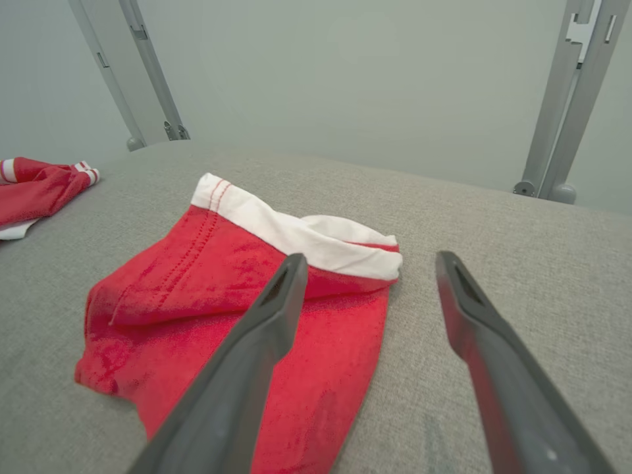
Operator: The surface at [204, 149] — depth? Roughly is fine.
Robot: 20 in
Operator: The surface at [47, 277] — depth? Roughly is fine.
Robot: 12 in
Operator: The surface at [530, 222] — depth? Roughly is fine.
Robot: 11 in
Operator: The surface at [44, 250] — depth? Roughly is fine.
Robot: 14 in
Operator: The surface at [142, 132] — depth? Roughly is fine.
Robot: 39 in
